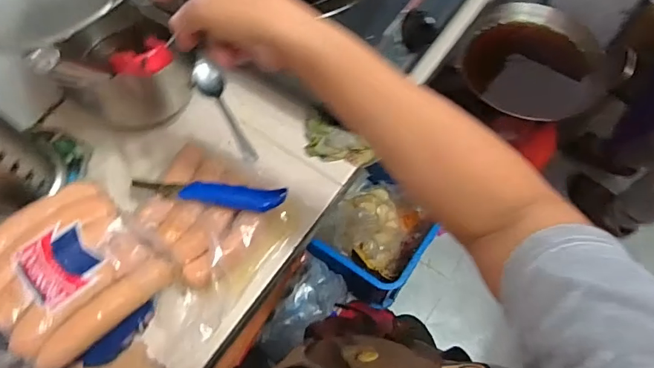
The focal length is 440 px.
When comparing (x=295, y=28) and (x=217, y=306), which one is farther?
(x=217, y=306)

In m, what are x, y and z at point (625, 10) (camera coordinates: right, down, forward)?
(0.643, -0.373, 0.953)

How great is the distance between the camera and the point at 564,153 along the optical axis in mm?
1638

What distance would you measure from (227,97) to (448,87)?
587 millimetres

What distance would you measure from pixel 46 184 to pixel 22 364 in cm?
21.2

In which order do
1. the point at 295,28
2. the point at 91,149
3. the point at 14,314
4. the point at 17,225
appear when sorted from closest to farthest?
the point at 295,28 → the point at 14,314 → the point at 17,225 → the point at 91,149

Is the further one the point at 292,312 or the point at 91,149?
the point at 292,312

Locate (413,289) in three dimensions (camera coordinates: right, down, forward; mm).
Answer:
(259, 315, 1328)

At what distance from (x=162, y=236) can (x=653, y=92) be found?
46.07 inches

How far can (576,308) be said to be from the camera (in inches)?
9.03

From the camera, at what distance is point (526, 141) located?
100.8 cm

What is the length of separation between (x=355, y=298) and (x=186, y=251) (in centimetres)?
90.2

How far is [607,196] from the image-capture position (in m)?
1.362

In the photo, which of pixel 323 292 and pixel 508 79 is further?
pixel 508 79

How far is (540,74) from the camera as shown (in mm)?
1215

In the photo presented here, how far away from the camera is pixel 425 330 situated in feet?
4.214

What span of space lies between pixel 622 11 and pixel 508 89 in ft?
1.282

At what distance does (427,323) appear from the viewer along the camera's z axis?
1.299 meters

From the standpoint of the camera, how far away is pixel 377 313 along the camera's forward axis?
1.316 metres

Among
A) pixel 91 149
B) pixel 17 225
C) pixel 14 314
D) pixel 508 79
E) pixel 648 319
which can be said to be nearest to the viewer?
pixel 648 319

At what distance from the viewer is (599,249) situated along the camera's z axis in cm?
25.5

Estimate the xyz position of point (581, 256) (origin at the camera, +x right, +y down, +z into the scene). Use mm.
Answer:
(144, 41, 250)

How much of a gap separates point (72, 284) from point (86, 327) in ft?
0.149
